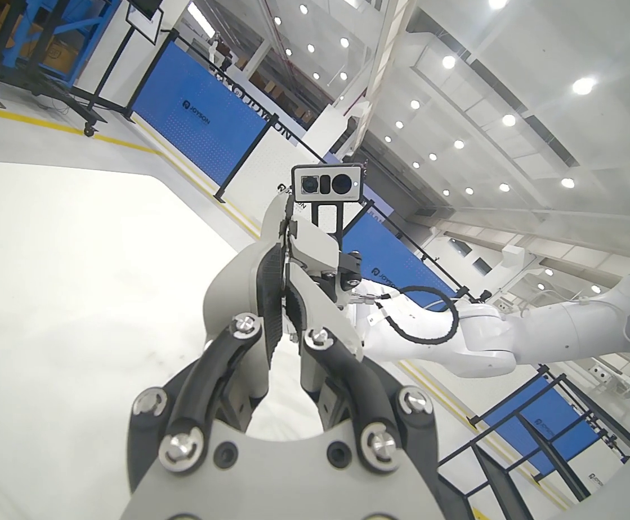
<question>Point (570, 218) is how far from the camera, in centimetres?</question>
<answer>About 446 cm.</answer>
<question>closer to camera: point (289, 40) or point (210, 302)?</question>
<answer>Point (210, 302).</answer>
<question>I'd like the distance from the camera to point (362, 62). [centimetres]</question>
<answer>About 464 cm.</answer>
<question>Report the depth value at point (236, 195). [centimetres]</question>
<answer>About 318 cm.</answer>
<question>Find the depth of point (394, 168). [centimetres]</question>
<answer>About 621 cm.</answer>
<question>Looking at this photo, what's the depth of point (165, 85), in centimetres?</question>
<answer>About 281 cm.</answer>
